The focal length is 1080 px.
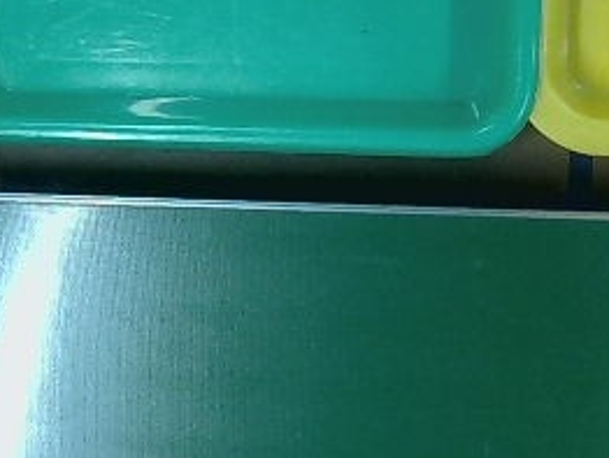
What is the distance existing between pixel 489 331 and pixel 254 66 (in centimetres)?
15.2

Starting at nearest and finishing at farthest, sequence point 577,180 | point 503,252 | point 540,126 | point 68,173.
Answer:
point 503,252 < point 540,126 < point 577,180 < point 68,173

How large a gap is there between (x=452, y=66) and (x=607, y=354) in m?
0.135

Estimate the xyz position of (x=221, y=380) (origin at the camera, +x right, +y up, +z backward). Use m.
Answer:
(-0.031, -0.056, -0.406)

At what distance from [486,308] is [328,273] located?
5.9 cm

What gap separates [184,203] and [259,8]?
0.100 meters

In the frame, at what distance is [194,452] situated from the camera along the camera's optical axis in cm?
41.1

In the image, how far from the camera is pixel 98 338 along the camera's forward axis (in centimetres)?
41.1

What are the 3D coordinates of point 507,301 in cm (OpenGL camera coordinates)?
(7.3, -2.6, -38.7)

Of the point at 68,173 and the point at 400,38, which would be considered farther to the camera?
the point at 68,173

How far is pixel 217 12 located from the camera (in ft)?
1.490

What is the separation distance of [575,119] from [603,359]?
94 millimetres

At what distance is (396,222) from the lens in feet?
1.274

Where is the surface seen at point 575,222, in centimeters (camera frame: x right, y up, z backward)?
(9.6, 0.3, -37.9)

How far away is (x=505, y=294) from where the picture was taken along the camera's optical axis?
386mm

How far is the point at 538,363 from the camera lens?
38.8cm

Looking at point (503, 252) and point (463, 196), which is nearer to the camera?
point (503, 252)

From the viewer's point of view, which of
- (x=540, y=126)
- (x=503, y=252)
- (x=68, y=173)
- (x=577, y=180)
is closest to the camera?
(x=503, y=252)

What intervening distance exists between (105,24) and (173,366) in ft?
0.496

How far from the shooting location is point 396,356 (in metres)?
0.395

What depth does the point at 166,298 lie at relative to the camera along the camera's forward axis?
405 mm

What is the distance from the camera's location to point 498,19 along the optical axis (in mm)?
426
